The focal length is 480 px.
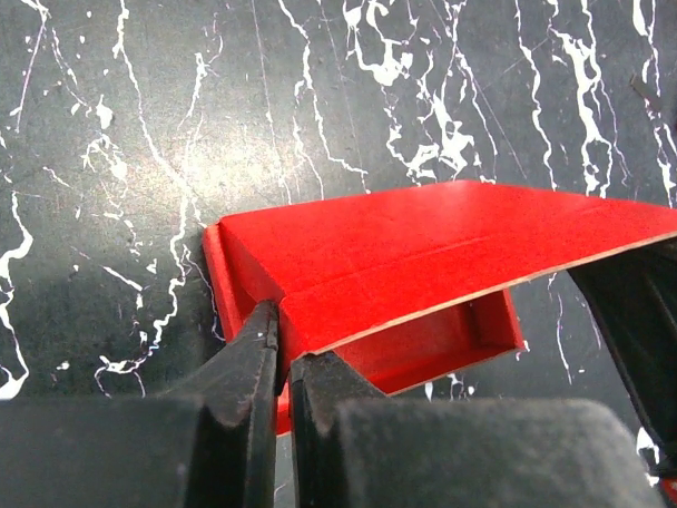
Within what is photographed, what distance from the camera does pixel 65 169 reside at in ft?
0.59

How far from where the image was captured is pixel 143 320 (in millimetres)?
193

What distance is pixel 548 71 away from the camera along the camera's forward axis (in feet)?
0.93

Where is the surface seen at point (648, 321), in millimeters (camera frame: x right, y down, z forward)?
(97, 21, 161)

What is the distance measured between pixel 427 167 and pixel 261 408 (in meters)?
0.19

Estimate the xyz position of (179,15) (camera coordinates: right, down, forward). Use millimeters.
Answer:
(-67, -101, 197)

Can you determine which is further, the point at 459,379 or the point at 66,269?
the point at 459,379

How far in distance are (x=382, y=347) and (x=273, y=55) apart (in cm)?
14.1

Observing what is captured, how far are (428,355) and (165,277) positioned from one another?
0.410 feet

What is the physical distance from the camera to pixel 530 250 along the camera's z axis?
0.442 ft

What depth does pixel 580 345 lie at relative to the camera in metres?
0.30

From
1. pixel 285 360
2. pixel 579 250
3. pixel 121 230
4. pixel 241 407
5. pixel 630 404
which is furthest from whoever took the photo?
pixel 630 404

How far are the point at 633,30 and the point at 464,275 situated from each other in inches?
10.85

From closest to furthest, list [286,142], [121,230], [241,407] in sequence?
1. [241,407]
2. [121,230]
3. [286,142]

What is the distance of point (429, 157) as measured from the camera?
250 mm

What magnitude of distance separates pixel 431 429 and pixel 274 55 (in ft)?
0.69

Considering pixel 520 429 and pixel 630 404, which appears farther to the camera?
pixel 630 404

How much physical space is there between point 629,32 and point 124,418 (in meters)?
0.36

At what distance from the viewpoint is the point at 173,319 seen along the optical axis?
0.649 feet

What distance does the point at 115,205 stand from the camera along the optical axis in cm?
18.7

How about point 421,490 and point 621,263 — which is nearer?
point 421,490

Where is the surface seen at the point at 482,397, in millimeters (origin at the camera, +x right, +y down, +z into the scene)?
(77, 77, 267)

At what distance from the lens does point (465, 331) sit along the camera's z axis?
0.24 metres
